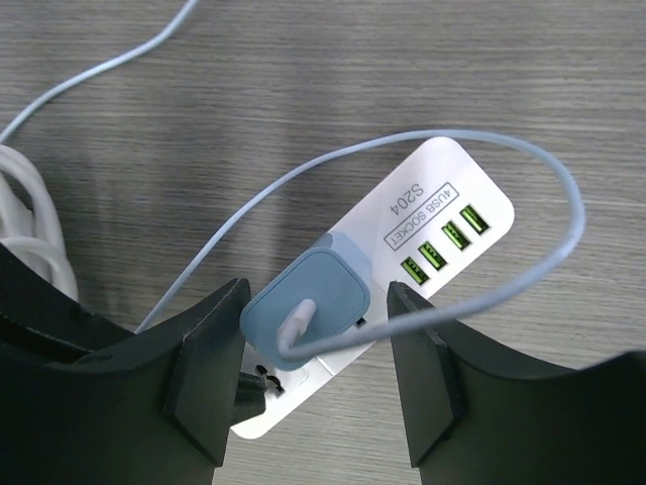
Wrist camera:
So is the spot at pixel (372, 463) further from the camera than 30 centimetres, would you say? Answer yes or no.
No
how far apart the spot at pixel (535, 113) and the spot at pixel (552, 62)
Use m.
0.022 metres
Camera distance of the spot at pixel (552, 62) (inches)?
6.7 inches
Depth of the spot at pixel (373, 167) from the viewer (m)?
0.187 metres
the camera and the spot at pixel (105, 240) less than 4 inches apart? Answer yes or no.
No
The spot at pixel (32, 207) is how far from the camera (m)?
0.213 metres
